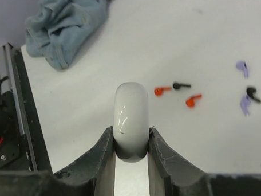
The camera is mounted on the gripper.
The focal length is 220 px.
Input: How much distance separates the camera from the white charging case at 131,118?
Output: 12.5 centimeters
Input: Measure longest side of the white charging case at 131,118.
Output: 4.9 centimeters
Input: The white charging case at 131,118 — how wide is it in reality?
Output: 2.0 centimeters
